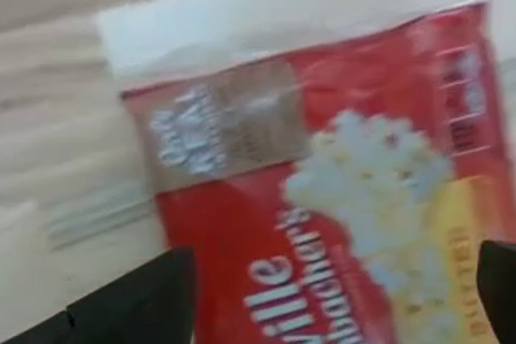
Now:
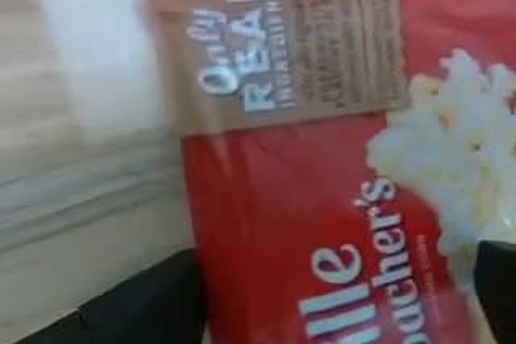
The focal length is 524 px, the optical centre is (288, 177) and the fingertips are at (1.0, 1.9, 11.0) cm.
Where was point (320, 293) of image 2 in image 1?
[260, 291]
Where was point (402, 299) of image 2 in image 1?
[328, 293]
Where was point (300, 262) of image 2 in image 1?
[242, 271]
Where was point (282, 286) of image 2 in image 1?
[231, 288]
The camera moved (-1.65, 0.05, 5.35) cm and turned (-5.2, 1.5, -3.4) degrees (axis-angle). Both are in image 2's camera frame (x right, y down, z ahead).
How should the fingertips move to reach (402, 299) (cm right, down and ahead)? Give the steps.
In image 1: (328, 293)
Lens distortion: small
Without the rotation = (328, 293) rotated by (5.2, -1.5, 3.4) degrees = (308, 246)
Shift in x = 308 - 402 = -94 px
Pixels from centre = 308 - 288 = 20 px
Depth = (focal length * move right - pixels from centre * move ahead) / shift = (524 * (-1.65) - 20 * 5.35) / (-94) = (-864.6 - 107) / (-94) = -971.6 / (-94) = 10.3 cm
Right of the camera = (x - centre x) * depth / focal length = (402 - 288) * 10.3 / 524 = 2.2 cm
Down from the camera = (y - centre y) * depth / focal length = (299 - 177) * 10.3 / 524 = 2.4 cm
Offset = (right, down, depth) - fingertips = (2.2, 2.4, 10.3) - (1.0, 1.9, 11.0) = (1.2, 0.5, -0.7) cm
Is that point where the fingertips would close? yes
